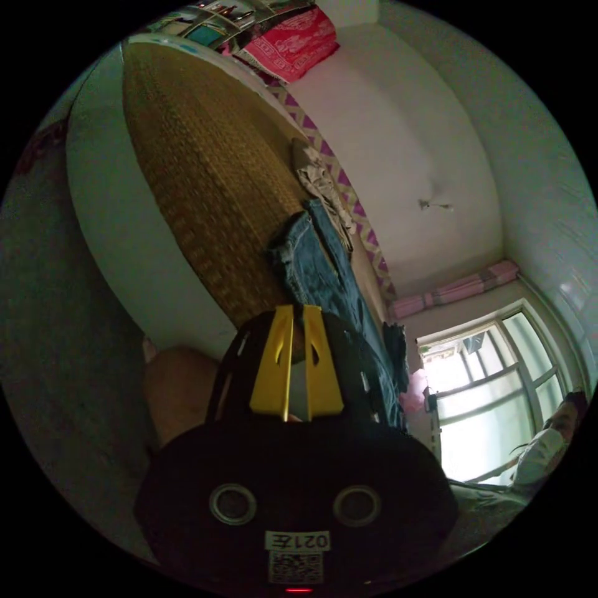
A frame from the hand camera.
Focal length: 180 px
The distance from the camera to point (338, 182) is 1.7 meters.
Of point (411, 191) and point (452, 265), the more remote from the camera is point (452, 265).
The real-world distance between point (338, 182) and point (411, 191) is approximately 0.9 meters.
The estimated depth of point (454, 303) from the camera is 1.8 meters.
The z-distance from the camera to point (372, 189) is 1.7 meters.
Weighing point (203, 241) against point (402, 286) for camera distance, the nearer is point (203, 241).
